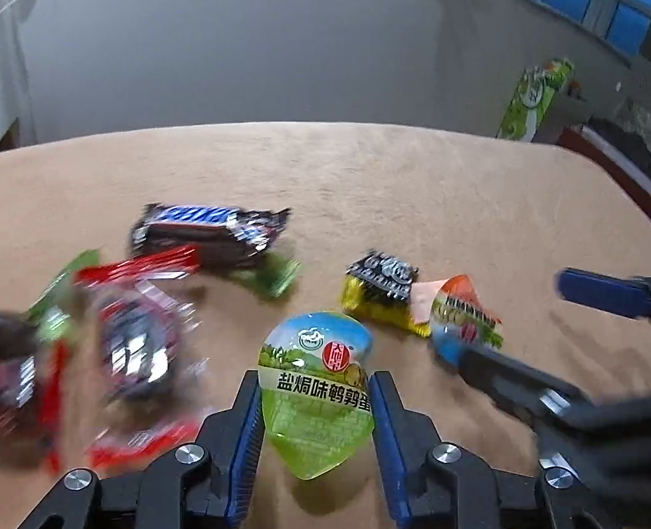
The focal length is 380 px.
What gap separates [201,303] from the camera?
0.164 m

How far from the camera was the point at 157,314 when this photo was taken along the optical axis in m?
0.127

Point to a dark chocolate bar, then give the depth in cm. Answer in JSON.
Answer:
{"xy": [209, 232], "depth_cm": 16.7}

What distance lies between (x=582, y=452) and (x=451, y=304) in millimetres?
91

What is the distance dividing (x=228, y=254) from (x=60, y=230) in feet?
0.352

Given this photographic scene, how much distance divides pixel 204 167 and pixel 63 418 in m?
0.172

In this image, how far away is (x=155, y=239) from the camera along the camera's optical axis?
16.9 centimetres

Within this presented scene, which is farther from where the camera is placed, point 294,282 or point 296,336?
point 294,282

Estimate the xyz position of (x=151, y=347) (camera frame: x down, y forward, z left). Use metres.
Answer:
(0.028, 0.120, 0.060)

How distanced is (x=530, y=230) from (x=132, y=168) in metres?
0.284

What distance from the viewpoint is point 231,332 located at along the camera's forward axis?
15.8cm

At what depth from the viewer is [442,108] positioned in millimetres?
806

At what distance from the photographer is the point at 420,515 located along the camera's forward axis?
0.062 metres

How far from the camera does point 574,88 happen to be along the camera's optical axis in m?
0.764

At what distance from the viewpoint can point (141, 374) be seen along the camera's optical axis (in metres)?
0.113

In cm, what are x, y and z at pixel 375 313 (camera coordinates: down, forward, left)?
(2.2, 17.2, -2.3)

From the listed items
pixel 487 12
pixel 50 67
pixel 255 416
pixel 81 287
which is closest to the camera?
pixel 255 416

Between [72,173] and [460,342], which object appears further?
[72,173]

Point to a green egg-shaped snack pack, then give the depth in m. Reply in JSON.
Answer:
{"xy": [317, 387], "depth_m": 0.104}
